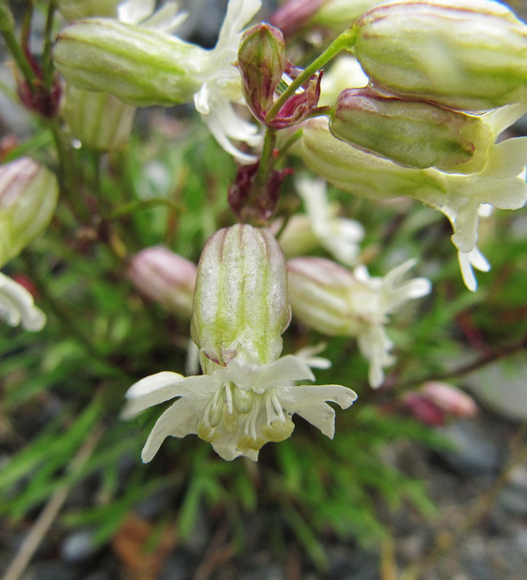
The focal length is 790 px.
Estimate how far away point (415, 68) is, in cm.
4.4
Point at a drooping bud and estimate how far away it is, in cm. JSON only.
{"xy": [410, 131], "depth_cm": 4.6}
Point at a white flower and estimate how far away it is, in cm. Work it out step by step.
Pixel: (238, 404)
Edge pixels: (122, 413), (355, 398)
Span in pixels = √((355 − 122)² + (413 − 398)²) = 233 px
Real span ≈ 1.5 cm
Distance = focal length × real span / span in pixels = 790 × 1.5 / 233 = 5.1 cm
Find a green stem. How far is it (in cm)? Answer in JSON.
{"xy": [67, 172], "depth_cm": 6.3}
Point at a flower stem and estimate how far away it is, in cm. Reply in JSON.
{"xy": [312, 69], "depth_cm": 4.5}
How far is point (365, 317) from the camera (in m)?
0.069
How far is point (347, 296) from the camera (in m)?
0.069
